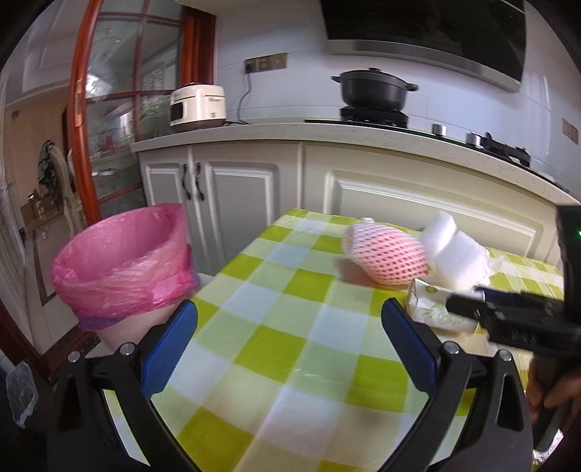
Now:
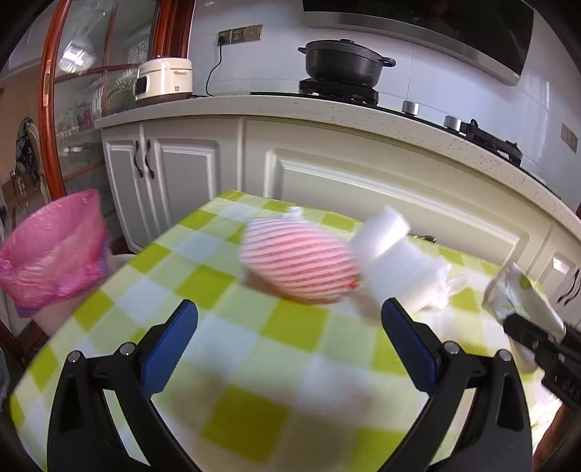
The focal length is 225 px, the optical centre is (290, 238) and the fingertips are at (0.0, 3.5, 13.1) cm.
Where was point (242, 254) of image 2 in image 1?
[353, 251]
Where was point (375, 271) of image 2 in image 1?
[441, 260]
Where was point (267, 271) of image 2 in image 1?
[371, 263]
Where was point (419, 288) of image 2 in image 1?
[473, 269]
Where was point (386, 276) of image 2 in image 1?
[451, 262]
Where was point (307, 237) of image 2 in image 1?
[396, 235]
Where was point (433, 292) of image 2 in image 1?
[481, 272]
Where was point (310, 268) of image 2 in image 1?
[400, 259]
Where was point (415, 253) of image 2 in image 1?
[469, 243]
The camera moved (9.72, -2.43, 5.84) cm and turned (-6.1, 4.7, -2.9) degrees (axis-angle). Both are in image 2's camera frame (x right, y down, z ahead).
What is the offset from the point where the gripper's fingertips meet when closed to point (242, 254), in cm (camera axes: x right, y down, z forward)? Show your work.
Match in image 1: (353, 251)
Lens distortion: small
Without the rotation = (353, 251) rotated by (6.1, -4.7, 2.9) degrees = (333, 230)
Disparity in x = 333 - 242 = 91 px
Pixels from centre = 333 - 290 = 43 px
Depth = (focal length · move right - pixels from centre · move ahead) / disparity = (225 · 9.72 - 43 · 5.84) / 91 = (2187 - 251.12) / 91 = 1935.88 / 91 = 21.3 cm
Right of the camera = (x - centre x) · depth / focal length = (242 - 290) · 21.3 / 225 = -4.5 cm
Down from the camera = (y - centre y) · depth / focal length = (254 - 238) · 21.3 / 225 = 1.5 cm
Offset = (right, down, depth) - fingertips = (-4.5, 1.5, 21.3) - (0.0, 3.5, 13.1) = (-4.5, -2.0, 8.2) cm
If I closed now, would that point be between the fingertips? no
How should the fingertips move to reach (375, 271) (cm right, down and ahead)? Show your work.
Match in image 1: (441, 260)
Lens distortion: too large to triangulate
Depth by eye ≈ 20.3 cm
Right of the camera ≈ 8.2 cm
Down from the camera ≈ 3.2 cm
Offset = (right, down, depth) - fingertips = (8.2, 3.2, 20.3) - (0.0, 3.5, 13.1) = (8.2, -0.3, 7.2) cm
If I closed now, would that point be between the fingertips? no
